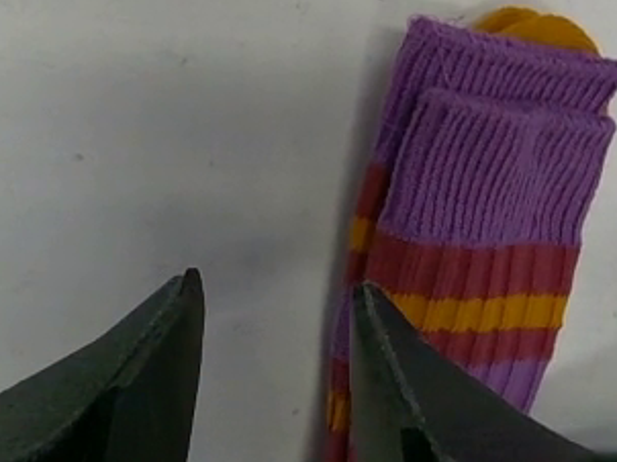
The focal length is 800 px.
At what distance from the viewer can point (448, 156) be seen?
0.682 ft

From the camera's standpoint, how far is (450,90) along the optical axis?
0.206m

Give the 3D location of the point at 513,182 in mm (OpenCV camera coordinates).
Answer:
(57, -14, 223)

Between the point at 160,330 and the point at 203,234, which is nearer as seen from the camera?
the point at 160,330

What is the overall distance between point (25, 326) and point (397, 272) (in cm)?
9.6

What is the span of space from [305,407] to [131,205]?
0.272 feet

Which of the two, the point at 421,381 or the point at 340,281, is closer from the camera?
the point at 421,381

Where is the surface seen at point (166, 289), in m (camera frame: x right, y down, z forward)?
(-0.024, 0.010, 0.138)

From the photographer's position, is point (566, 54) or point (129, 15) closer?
point (129, 15)

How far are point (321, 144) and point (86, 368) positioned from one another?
0.448ft

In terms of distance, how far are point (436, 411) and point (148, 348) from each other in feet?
0.132

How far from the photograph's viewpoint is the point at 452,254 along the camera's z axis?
216mm

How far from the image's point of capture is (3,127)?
0.188 m

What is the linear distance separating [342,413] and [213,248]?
0.200 feet

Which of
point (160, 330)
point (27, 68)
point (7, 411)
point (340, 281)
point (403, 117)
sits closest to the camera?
point (7, 411)

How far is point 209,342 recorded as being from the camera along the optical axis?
0.734 ft

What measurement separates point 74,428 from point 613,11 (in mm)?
237

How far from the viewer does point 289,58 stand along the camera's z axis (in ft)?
0.706

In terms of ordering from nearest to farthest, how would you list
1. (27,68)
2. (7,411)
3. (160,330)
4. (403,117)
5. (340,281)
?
(7,411) < (160,330) < (27,68) < (403,117) < (340,281)

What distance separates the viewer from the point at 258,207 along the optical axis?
22.1 cm

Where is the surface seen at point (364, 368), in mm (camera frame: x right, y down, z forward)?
(8, 20, 119)

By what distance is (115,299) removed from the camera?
20.9cm

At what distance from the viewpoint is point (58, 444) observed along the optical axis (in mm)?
74
